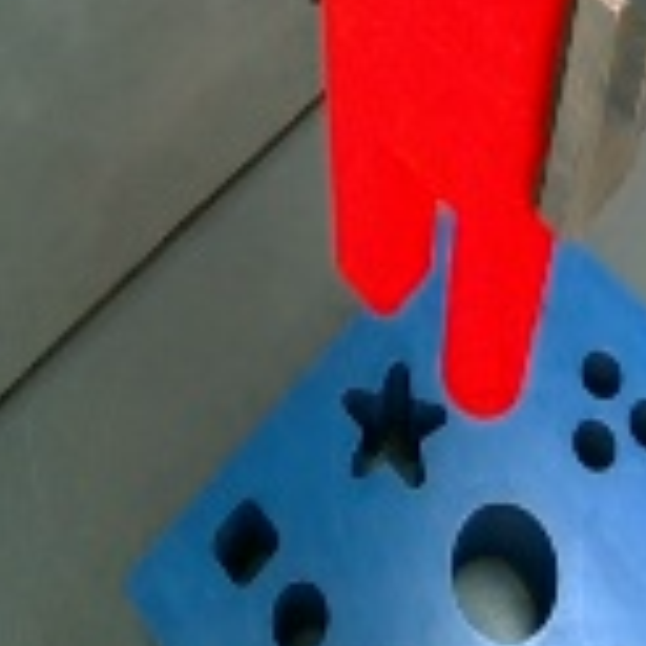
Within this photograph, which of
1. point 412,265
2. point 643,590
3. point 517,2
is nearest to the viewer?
point 517,2

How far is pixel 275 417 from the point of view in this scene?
365 millimetres

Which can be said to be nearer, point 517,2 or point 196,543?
point 517,2

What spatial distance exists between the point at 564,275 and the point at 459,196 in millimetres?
254

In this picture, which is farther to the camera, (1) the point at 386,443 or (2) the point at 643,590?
(1) the point at 386,443

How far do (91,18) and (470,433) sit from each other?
0.247m

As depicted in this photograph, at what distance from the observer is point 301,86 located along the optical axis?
1.594ft

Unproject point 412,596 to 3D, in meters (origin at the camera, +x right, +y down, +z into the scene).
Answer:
(0.036, 0.080, 0.330)

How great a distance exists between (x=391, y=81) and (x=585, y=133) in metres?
0.041

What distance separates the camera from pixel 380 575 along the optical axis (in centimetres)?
33.4

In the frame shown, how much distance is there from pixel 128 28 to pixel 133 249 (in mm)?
87

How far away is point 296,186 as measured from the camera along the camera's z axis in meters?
0.474

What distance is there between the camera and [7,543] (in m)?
0.403

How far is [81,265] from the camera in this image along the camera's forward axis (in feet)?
1.433

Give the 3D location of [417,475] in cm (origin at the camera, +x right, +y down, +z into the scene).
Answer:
(4.6, 5.4, 39.7)

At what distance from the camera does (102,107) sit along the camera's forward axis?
0.432 meters

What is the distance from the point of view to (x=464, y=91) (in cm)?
12.9

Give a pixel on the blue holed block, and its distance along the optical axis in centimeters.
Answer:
(270, 548), 37.0 centimeters
